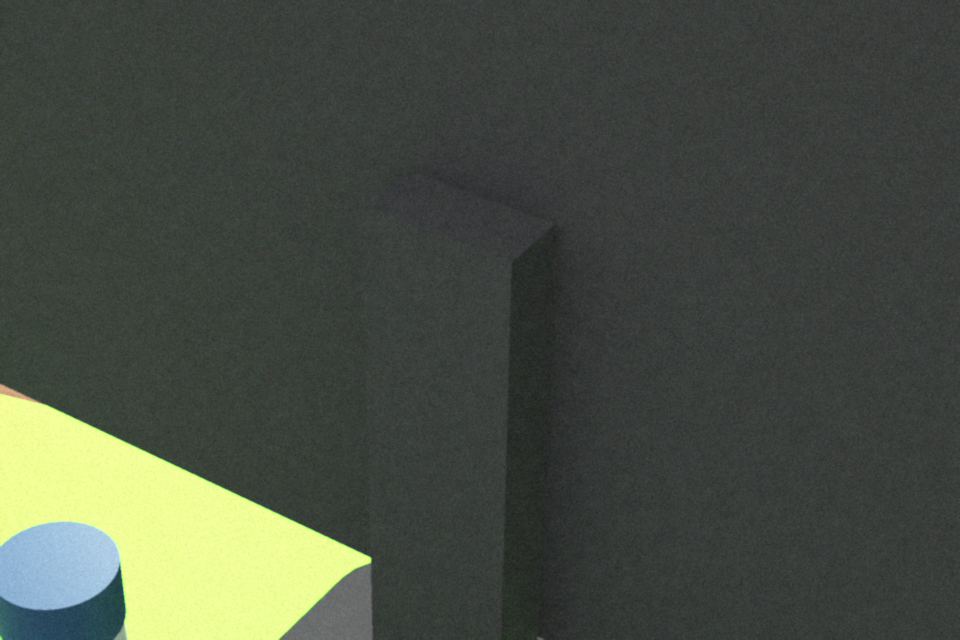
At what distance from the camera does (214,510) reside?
943 mm

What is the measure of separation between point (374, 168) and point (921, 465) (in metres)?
0.198

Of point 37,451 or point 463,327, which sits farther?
point 37,451

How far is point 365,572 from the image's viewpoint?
897 millimetres

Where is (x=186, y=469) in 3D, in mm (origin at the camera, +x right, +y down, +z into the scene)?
(-115, 59, 809)

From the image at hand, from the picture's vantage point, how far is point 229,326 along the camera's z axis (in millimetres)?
749

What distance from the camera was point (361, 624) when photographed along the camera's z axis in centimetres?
87.1

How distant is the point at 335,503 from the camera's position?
767 millimetres

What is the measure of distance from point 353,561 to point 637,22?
0.402 meters

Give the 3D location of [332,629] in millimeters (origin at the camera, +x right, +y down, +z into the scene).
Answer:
(-62, 131, 868)

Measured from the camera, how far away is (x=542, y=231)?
62.9 centimetres

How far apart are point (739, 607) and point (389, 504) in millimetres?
124

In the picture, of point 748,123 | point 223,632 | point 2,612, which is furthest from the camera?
point 223,632

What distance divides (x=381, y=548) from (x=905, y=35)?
28.3 centimetres

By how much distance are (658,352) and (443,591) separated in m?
0.132

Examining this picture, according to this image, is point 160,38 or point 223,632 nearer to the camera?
point 160,38

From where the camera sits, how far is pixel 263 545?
0.924 metres

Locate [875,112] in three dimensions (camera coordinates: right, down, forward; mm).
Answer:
(106, -55, 549)

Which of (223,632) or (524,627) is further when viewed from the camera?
(223,632)

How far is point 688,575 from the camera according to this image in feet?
2.229

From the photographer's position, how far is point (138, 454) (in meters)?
0.974

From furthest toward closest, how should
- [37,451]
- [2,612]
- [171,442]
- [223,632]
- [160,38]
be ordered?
[37,451] > [223,632] > [171,442] > [160,38] > [2,612]

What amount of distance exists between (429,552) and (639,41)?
0.212 metres
